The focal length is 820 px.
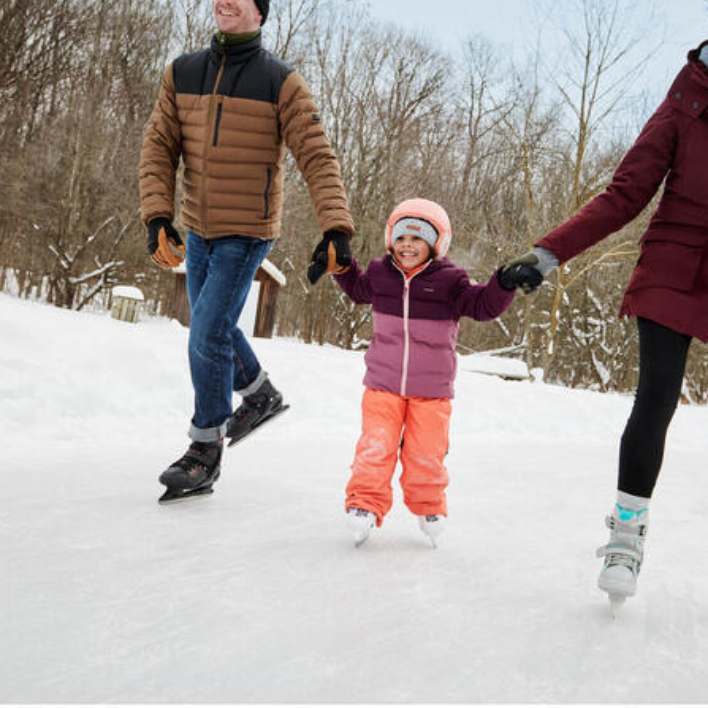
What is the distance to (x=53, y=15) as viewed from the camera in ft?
43.3

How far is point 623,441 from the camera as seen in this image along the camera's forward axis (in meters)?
2.09

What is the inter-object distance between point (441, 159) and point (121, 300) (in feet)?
15.5

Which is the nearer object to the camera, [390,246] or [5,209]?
[390,246]

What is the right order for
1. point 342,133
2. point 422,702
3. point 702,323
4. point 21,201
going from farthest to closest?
1. point 21,201
2. point 342,133
3. point 702,323
4. point 422,702

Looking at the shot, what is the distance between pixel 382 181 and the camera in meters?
9.89

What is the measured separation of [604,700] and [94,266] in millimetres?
11525

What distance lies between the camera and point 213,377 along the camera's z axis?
2.91 m

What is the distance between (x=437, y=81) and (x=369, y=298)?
8.43 meters

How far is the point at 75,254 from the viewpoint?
11.9 metres

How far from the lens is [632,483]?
2045 millimetres

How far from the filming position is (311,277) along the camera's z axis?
2.50m

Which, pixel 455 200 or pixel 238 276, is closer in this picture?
pixel 238 276

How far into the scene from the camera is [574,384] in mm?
13740

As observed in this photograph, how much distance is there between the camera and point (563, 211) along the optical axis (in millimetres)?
10336

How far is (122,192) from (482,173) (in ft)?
16.5

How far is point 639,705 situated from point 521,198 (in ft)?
33.3

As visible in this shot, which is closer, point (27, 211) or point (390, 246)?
point (390, 246)

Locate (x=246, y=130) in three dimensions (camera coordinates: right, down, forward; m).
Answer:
(-0.37, -0.77, 2.79)

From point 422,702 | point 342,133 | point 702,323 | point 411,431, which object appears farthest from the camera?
point 342,133

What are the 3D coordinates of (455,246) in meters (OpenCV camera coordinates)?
(1.50, -1.60, 12.02)

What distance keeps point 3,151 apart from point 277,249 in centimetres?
460

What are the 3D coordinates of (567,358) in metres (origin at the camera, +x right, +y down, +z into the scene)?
(3.96, 0.08, 15.07)
